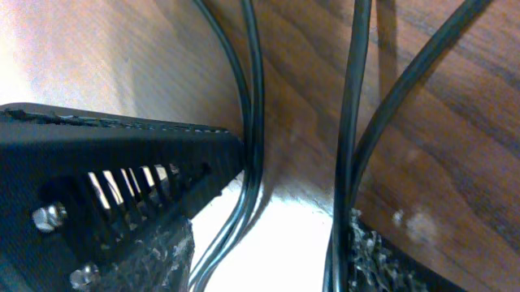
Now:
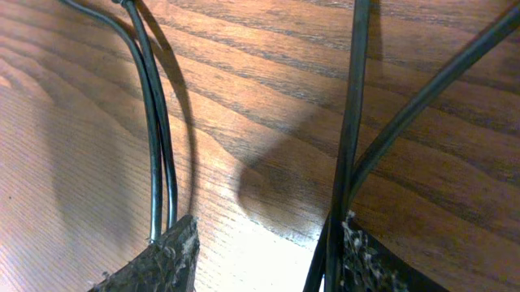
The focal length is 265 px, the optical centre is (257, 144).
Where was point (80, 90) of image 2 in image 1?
out of view
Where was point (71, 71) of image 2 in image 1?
out of view
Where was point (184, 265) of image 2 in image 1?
on the gripper
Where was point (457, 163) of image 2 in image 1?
[297, 37]
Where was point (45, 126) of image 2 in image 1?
out of view
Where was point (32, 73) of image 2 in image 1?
out of view
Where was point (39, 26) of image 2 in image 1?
out of view
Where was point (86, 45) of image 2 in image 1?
out of view
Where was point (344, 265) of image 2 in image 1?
on the gripper
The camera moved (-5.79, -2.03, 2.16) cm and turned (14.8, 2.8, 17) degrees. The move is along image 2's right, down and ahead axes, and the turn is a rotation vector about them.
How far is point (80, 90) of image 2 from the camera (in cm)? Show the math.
In image 1: out of view, so can't triangulate
Depth by eye ≈ 15.8 cm
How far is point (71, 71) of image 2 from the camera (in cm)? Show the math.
In image 1: out of view, so can't triangulate
Depth by eye ≈ 16.1 cm
